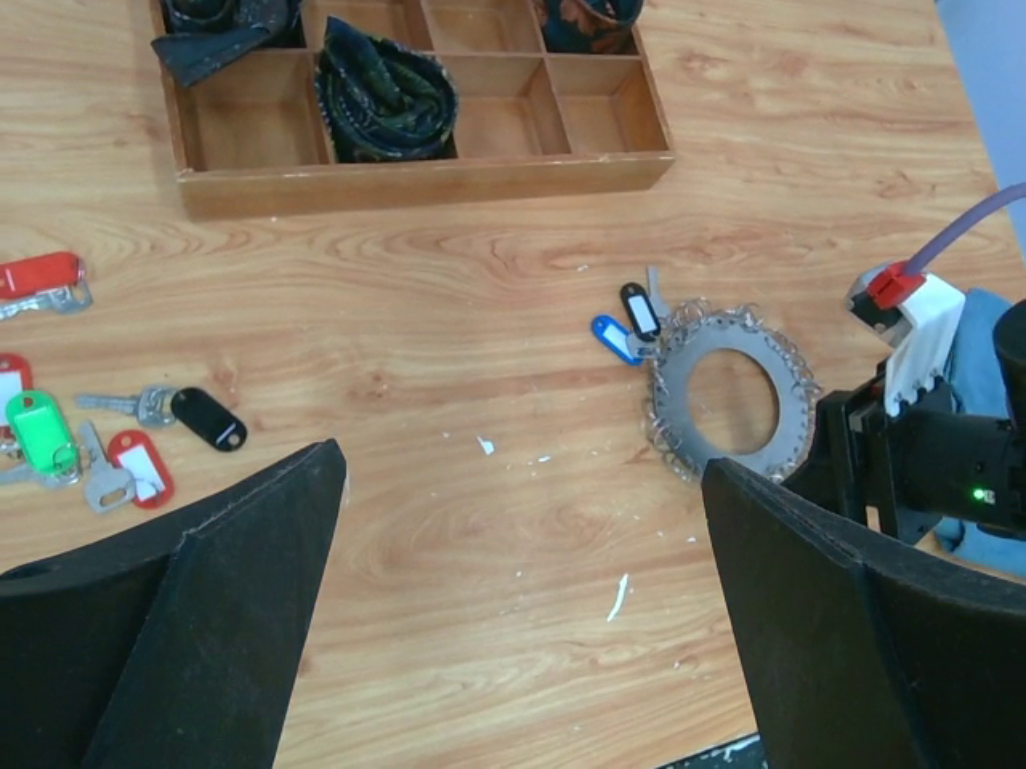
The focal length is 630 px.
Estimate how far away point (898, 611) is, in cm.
7.2
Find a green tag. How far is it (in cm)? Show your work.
Location: (40, 431)
Endpoints: (21, 392), (62, 474)
Size in pixels = √((62 − 21)² + (474 − 392)²) = 92 px
Real size ≈ 5.1 cm
Distance from the camera = focal length × real size / size in pixels = 630 × 5.1 / 92 = 34.9 cm
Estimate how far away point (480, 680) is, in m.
0.387
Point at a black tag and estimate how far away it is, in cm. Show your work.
Location: (194, 407)
Endpoints: (176, 393), (240, 445)
Size in pixels = √((240 − 176)² + (445 − 393)²) = 82 px
Real size ≈ 4.8 cm
Distance from the camera = focal length × real size / size in pixels = 630 × 4.8 / 82 = 36.9 cm
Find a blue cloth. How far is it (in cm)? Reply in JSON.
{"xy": [973, 372], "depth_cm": 56.1}
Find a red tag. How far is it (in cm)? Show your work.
Location: (133, 452)
Endpoints: (120, 432), (161, 504)
Size in pixels = √((161 − 120)² + (504 − 432)²) = 83 px
Real size ≈ 4.9 cm
Distance from the camera = focal length × real size / size in pixels = 630 × 4.9 / 83 = 37.2 cm
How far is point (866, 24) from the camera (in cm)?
67.2
